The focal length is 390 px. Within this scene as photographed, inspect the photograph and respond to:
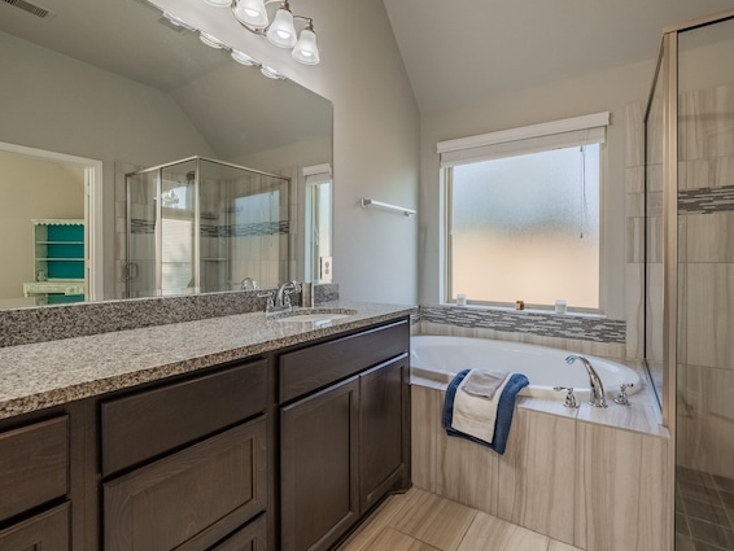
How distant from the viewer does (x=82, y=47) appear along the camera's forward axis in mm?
1226

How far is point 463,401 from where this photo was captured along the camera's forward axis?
5.88 feet

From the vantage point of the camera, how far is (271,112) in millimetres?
1904

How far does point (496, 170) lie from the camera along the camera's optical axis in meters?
2.91

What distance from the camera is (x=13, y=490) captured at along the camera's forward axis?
25.3 inches

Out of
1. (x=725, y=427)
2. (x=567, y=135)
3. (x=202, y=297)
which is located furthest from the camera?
(x=567, y=135)

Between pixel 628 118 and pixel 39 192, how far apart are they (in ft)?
9.52

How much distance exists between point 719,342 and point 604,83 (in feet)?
5.39

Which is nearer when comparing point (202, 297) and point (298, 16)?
point (202, 297)

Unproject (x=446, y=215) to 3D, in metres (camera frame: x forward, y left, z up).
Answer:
(3.13, -0.64, 0.48)

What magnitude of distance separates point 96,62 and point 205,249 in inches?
27.8

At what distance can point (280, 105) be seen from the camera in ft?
6.37

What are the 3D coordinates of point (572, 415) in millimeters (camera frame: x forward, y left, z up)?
(1609, -846, -576)

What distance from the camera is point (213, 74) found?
1626mm

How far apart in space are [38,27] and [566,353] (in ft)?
9.45

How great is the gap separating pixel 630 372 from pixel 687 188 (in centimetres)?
98

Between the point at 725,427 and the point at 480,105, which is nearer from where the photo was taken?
the point at 725,427

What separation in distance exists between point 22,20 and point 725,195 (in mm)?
2901

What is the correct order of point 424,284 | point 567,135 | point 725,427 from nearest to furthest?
point 725,427 < point 567,135 < point 424,284

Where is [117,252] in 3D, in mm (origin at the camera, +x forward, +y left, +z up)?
(1294, 830, 78)

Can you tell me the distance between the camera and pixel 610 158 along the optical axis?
8.04 ft

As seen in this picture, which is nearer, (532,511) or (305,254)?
(532,511)

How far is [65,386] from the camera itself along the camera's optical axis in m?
0.69
